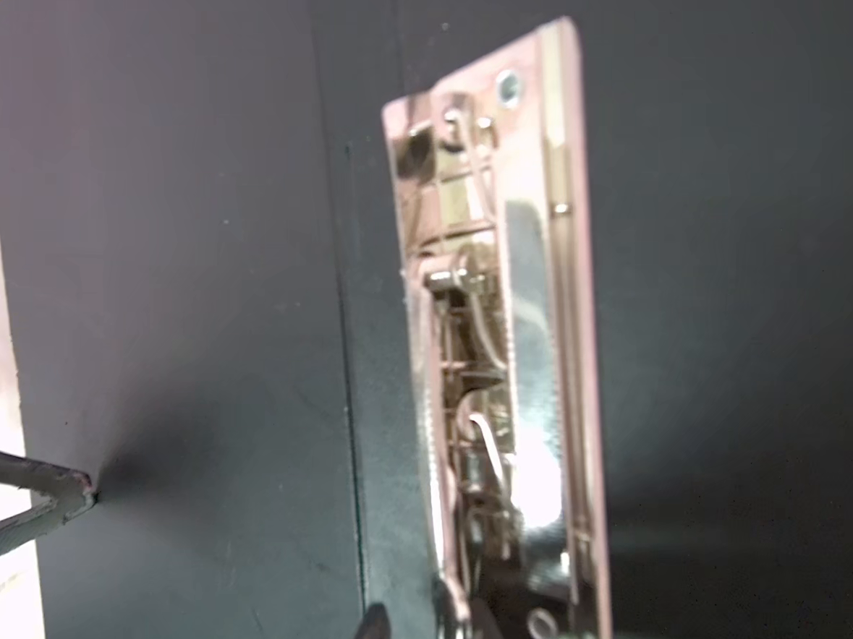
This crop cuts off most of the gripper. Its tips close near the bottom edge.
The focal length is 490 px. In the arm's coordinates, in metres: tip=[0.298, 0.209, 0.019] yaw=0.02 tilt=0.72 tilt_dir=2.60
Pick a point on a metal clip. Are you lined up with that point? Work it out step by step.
Metal clip: at (487, 148)
Spot straight below the gripper: (441, 609)
Gap right in the picture ≈ 0.011 m
Gap up in the picture ≈ 0.085 m
Picture right, in the arm's axes = (cos(yaw), sin(yaw)) = (cos(0.02), sin(0.02)) = (1.000, 0.020)
Picture up, in the arm's axes = (-sin(yaw), cos(yaw)) = (-0.020, 1.000)
Move = gap right * picture right + gap up * picture up = 0.011 * (1.000, 0.020) + 0.085 * (-0.020, 1.000) = (0.009, 0.085) m
Target = tip + move = (0.298, 0.209) + (0.009, 0.085) = (0.307, 0.294) m
Distance to move = sqrt(0.009^2 + 0.085^2) = 0.085 m
Lined up (within 0.02 m)? 0.085 >= 0.02, so no
